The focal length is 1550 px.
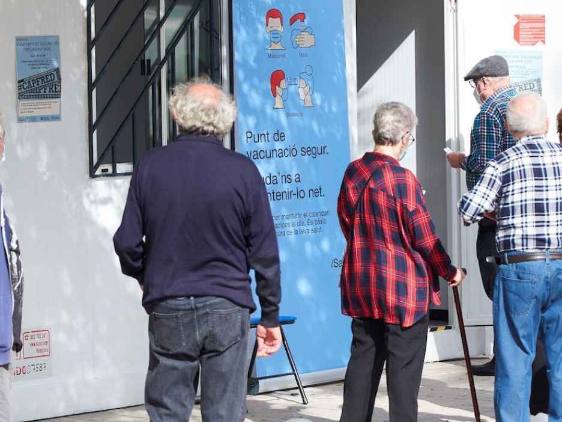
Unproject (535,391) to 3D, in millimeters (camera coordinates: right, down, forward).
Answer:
(1326, 936, 8077)

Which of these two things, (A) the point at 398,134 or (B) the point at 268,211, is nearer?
(B) the point at 268,211

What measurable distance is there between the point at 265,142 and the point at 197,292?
12.6ft

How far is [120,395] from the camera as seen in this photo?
8958 mm

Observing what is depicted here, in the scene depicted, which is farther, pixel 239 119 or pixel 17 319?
pixel 239 119

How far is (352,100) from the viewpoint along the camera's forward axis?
9.90m

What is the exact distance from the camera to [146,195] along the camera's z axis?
18.8ft

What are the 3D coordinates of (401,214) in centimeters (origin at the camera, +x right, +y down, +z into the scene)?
(57, 2, 725)

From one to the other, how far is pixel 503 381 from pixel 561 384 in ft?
0.90

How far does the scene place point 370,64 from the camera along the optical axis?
447 inches

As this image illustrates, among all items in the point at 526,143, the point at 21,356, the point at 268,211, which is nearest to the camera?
the point at 268,211

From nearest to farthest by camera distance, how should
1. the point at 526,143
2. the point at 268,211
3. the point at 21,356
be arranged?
1. the point at 268,211
2. the point at 526,143
3. the point at 21,356

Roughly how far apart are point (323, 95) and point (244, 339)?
13.4 ft

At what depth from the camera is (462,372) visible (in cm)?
1024

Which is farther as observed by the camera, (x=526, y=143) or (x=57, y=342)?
(x=57, y=342)

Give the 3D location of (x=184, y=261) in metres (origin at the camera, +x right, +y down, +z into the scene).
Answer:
(-0.35, 0.18, 5.66)

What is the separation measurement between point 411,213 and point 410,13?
4.18 m

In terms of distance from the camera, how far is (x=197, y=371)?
5845 mm

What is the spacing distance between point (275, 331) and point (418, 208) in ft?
5.40

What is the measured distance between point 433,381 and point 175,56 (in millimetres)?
2665

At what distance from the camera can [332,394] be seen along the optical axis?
9.49 meters

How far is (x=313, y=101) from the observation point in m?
9.64

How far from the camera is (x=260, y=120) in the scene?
30.7 ft
